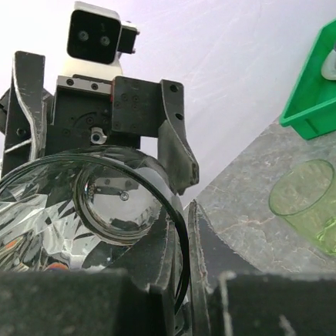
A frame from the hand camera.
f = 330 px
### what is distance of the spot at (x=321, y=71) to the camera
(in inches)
The depth is 27.3 in.

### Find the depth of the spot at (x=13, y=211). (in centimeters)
Maybe 14.7 cm.

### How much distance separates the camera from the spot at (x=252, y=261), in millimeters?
Roughly 478 mm from the viewpoint.

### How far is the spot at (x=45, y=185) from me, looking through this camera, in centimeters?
About 15.2 cm from the camera.

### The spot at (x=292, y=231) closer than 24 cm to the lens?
nope

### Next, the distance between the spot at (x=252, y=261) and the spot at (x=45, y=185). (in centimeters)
It's about 39.3 cm.

